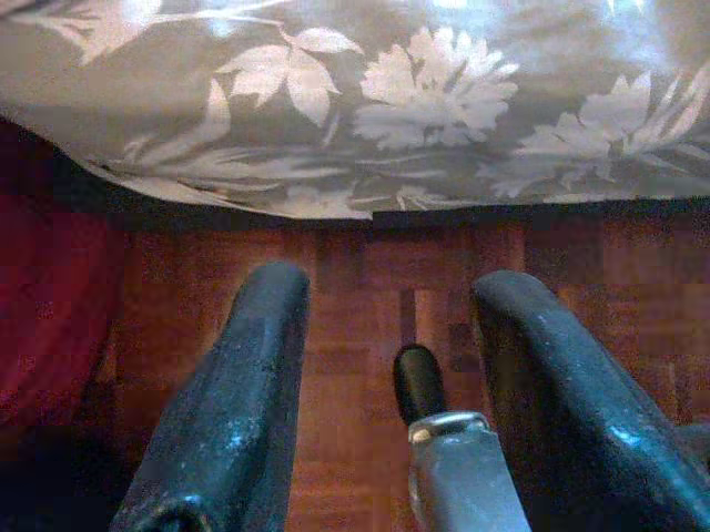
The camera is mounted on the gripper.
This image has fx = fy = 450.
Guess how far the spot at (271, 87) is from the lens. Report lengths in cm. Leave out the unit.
28.3
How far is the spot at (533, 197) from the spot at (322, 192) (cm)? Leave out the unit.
22.1
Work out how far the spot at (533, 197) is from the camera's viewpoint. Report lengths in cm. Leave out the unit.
46.5
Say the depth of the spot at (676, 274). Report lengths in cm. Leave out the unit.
71.6
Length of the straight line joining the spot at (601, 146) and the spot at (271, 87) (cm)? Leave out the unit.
25.3
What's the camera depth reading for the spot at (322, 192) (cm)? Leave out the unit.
43.2
